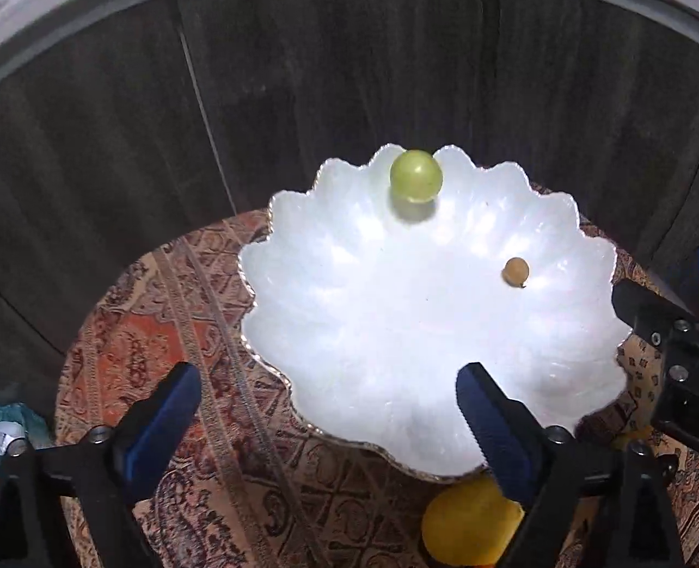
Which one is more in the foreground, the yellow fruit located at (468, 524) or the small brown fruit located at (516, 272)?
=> the yellow fruit
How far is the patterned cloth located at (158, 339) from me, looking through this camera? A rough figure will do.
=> 0.25 meters
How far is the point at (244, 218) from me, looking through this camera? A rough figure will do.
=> 0.35 meters
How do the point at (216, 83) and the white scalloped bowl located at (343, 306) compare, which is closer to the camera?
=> the white scalloped bowl located at (343, 306)
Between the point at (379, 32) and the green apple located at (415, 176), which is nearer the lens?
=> the green apple located at (415, 176)
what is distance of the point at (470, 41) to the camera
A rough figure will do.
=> 0.41 meters
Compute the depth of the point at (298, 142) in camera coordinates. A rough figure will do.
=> 0.41 meters
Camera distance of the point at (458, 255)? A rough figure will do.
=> 0.29 meters
